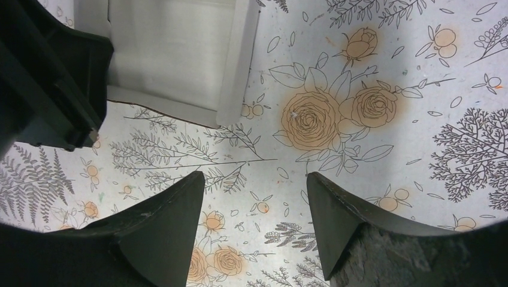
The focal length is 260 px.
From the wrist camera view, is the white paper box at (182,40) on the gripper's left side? Yes.
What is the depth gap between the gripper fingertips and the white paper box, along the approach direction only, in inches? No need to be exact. That'd be 4 inches.
